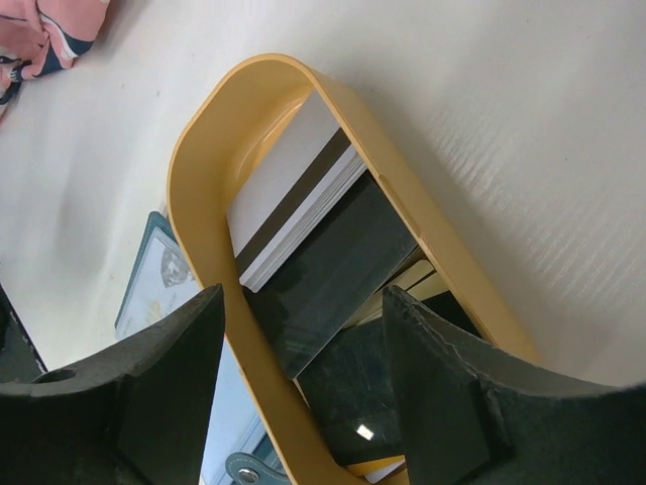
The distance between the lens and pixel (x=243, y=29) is 23.6 centimeters.
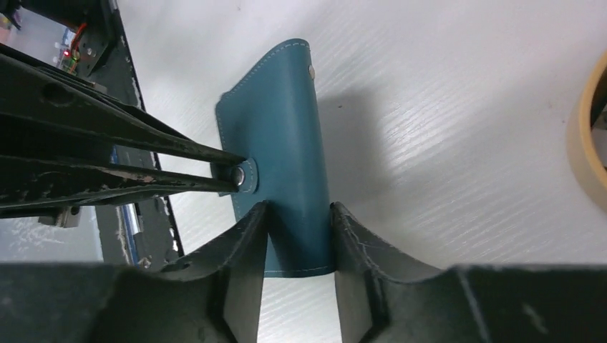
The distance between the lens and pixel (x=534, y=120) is 13.1 centimeters.
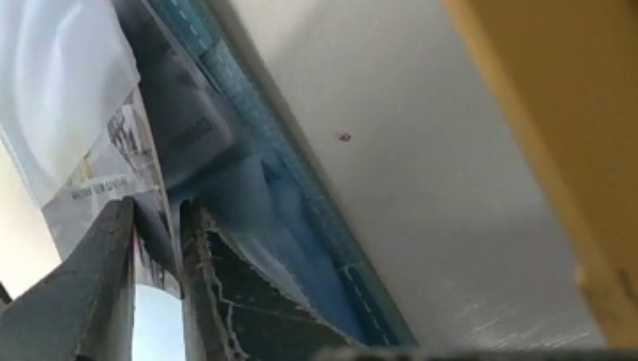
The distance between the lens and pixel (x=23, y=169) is 17.7 centimeters.
